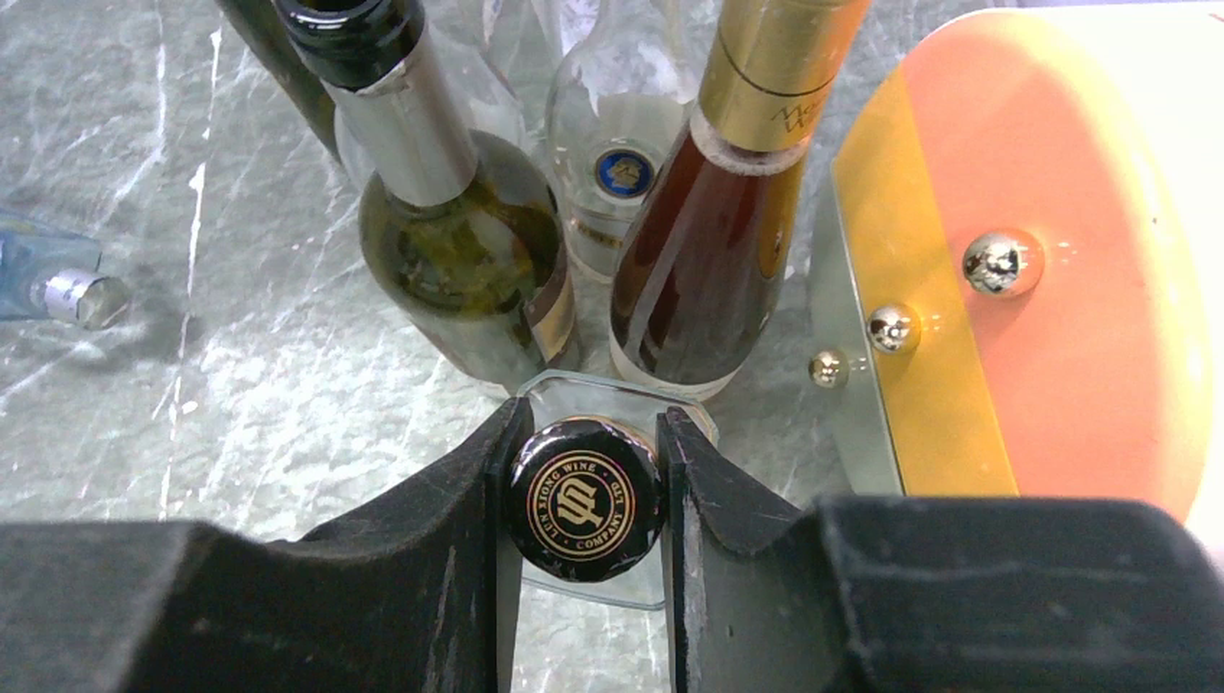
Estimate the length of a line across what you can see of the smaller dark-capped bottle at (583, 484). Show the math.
True span ≈ 3.0 cm
Edges: (583, 417), (583, 581)
Span in pixels = 581 - 417 = 164 px
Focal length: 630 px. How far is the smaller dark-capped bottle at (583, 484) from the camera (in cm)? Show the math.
Depth = focal length · true span / span in pixels = 630 · 3.0 / 164 = 11.5 cm
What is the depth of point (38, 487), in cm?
37.7
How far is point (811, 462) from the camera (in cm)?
39.0
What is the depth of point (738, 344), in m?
0.25
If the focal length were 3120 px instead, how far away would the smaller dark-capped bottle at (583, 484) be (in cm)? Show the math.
Depth = focal length · true span / span in pixels = 3120 · 3.0 / 164 = 57.1 cm
